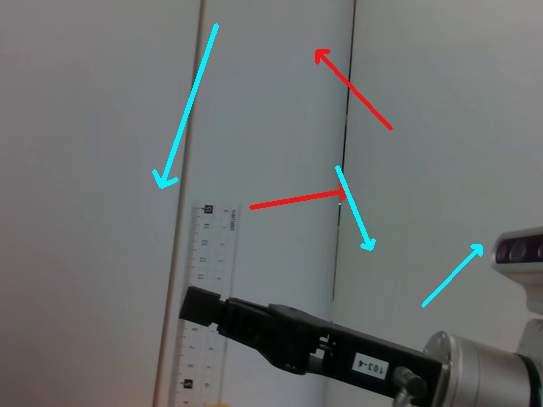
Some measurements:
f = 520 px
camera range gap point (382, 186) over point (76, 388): 39.4 cm
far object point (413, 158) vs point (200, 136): Point (413, 158)
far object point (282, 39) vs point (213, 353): Point (282, 39)
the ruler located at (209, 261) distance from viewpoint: 57.7 cm
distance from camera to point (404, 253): 79.3 cm
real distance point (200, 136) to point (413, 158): 38.9 cm
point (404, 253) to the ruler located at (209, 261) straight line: 34.9 cm
